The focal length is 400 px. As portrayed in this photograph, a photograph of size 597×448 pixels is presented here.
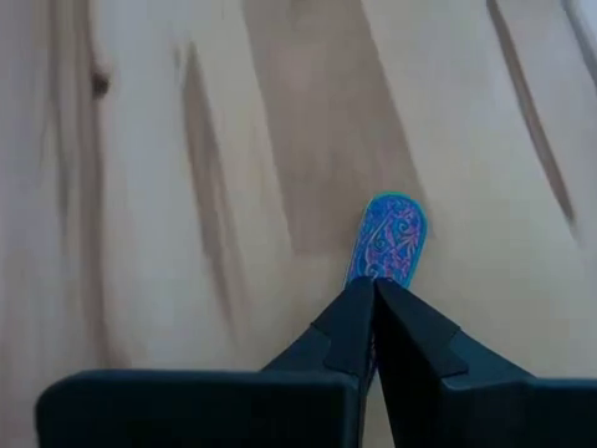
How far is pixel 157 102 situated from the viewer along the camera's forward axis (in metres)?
0.14

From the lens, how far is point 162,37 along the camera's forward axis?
0.487 ft

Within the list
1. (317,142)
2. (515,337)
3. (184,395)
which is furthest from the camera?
(317,142)

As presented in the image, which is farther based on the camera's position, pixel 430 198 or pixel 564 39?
pixel 564 39

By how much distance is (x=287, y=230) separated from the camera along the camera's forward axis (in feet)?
0.40

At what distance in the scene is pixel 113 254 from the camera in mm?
123

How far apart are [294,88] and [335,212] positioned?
4.9 cm

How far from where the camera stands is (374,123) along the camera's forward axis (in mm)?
139

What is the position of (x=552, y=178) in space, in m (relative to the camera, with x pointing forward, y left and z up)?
(0.133, -0.089, 0.016)

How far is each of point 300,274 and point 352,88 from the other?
70mm

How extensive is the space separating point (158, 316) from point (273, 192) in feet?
0.16

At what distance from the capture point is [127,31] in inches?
5.87

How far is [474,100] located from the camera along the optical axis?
5.61 inches

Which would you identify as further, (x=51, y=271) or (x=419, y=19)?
(x=419, y=19)

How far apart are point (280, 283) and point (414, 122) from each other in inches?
2.89

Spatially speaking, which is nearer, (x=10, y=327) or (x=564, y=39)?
(x=10, y=327)

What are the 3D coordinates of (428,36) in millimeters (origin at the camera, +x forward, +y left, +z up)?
(151, -50, 72)

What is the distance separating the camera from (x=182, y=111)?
0.457ft

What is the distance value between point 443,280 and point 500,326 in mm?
22

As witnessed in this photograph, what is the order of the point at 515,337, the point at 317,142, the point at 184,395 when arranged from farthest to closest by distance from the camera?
1. the point at 317,142
2. the point at 515,337
3. the point at 184,395

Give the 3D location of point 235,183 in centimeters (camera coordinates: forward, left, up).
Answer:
(13.1, 2.0, 1.3)

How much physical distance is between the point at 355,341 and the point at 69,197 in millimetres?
104

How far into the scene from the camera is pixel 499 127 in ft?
0.46
